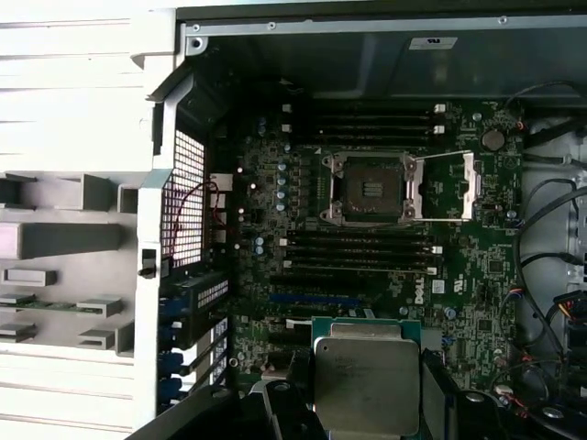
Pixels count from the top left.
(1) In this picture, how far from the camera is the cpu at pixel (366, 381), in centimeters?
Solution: 14.8
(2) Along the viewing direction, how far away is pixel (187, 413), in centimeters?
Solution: 9.6
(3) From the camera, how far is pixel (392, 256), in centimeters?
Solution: 36.5
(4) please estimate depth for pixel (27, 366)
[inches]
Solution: 17.4
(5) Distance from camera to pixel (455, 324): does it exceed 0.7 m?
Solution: No
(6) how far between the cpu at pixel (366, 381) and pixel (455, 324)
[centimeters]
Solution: 25.2
